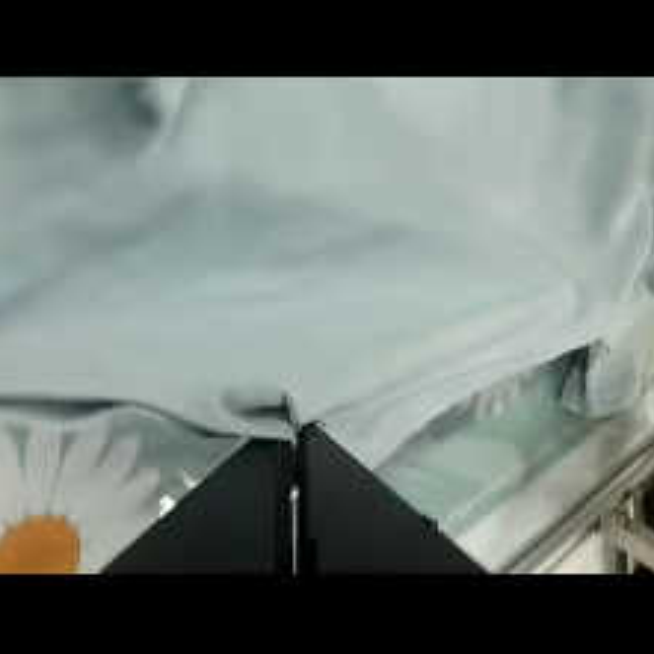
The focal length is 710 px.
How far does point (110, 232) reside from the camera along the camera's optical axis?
11.17 inches

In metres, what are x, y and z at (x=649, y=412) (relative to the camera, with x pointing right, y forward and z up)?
(0.284, 0.635, -0.076)

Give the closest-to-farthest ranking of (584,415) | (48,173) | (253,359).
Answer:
1. (48,173)
2. (253,359)
3. (584,415)

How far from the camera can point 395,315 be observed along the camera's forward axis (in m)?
0.397

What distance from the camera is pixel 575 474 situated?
0.567 m

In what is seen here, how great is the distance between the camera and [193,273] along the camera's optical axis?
316 mm

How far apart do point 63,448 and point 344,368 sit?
5.94 inches

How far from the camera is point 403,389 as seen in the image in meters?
0.410

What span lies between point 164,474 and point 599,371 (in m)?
0.364

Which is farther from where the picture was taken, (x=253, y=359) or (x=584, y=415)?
(x=584, y=415)

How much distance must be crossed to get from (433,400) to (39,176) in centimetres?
26.5

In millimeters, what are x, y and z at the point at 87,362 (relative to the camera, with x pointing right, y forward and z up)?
(-98, 288, -15)

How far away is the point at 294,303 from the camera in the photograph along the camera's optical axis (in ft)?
1.167

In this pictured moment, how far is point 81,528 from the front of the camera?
0.299 m

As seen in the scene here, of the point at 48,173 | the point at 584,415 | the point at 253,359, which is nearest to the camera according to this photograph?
the point at 48,173

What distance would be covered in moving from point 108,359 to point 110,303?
2.4 centimetres

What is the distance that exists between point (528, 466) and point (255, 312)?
27.8cm

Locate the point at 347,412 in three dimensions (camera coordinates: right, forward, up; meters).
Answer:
(0.011, 0.388, -0.047)

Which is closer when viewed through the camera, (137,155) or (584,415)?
(137,155)

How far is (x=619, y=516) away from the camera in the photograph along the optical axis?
1.931ft

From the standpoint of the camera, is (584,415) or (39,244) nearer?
(39,244)

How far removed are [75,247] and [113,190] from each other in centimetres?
2.7

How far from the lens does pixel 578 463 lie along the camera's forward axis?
56.8 cm
